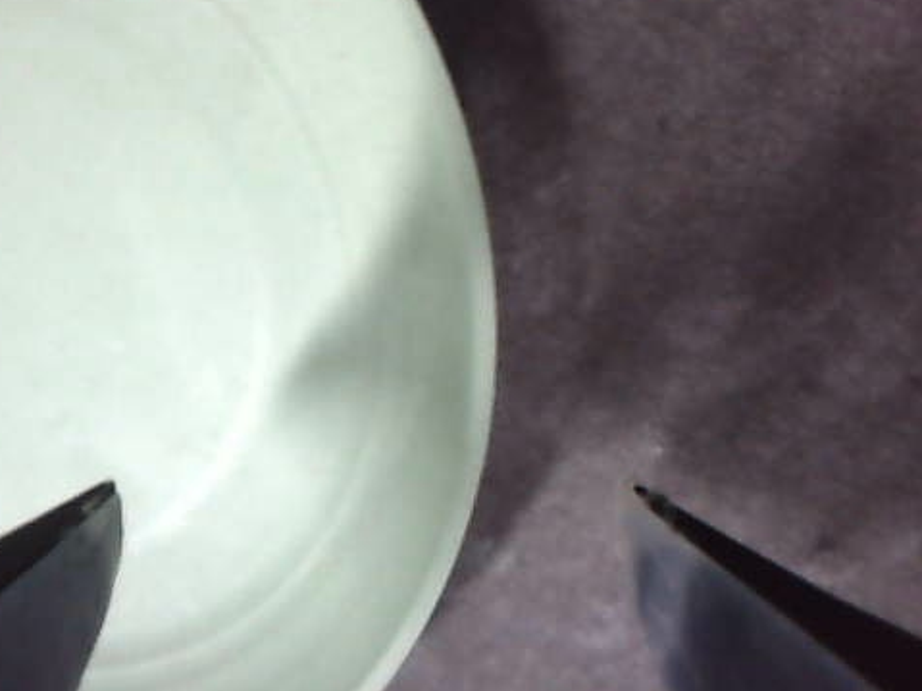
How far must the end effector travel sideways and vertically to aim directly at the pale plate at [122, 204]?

left 4.9 centimetres, up 3.7 centimetres

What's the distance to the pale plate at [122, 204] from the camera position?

around 16.2 centimetres

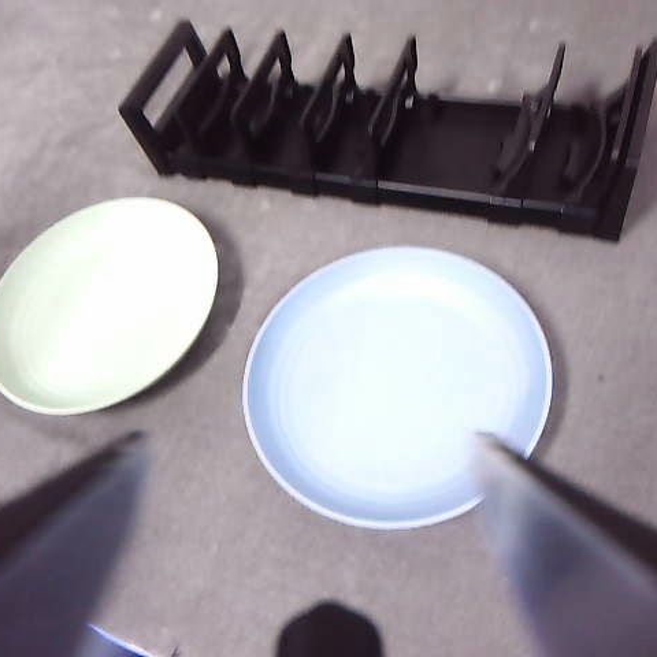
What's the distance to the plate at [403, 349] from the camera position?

around 43.6 centimetres

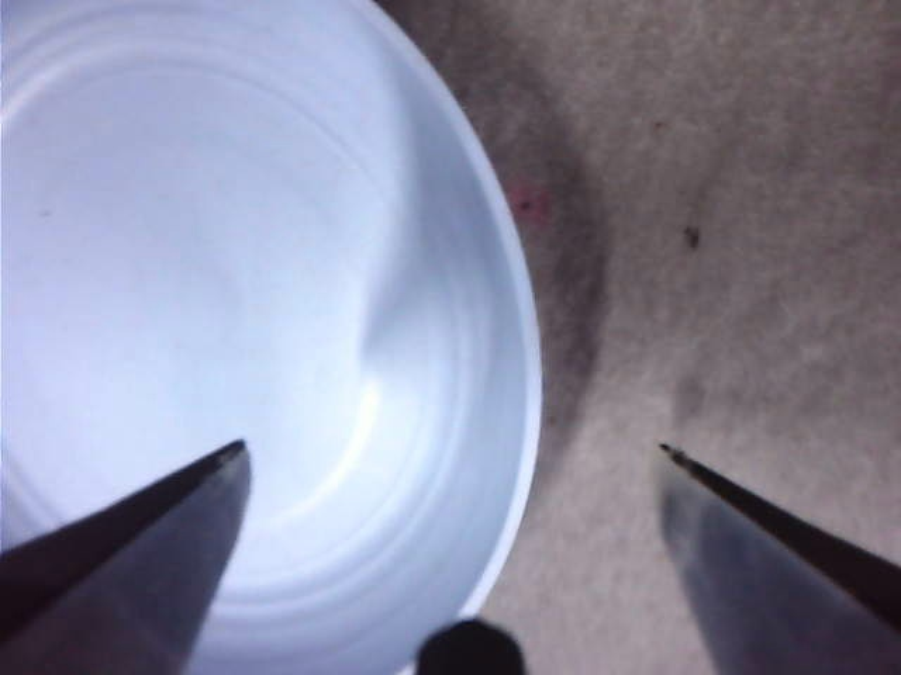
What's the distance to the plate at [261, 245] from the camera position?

around 16.7 centimetres

